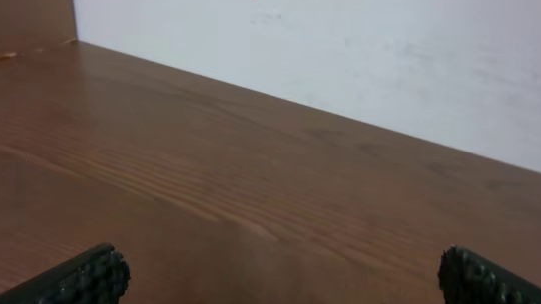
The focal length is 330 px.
- Answer this for the image: point (337, 240) closer to the camera than point (494, 31)?
- yes
- What is the distance between point (456, 287) and point (414, 190), measured point to point? Reply in plain English.
- Looks like 38.7 cm.
- How far away does point (201, 229) sit from the point where this was shot? Reply in plain English.
- Estimated at 31.5 cm.
- i need the depth for point (456, 287)
Reply in plain English.
- 8.7 cm.
